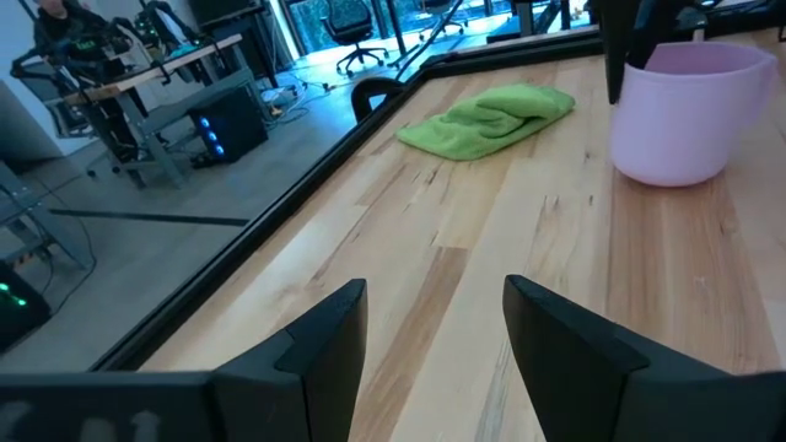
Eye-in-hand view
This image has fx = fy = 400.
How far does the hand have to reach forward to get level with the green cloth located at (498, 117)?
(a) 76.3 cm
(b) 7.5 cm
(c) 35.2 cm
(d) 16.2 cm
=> (c) 35.2 cm
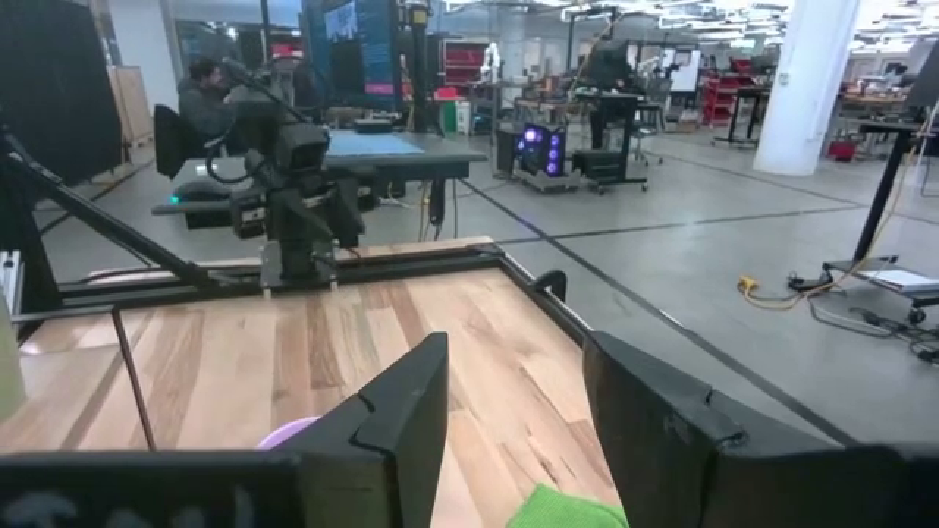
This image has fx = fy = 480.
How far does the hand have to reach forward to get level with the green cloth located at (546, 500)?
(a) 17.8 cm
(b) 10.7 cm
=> (a) 17.8 cm
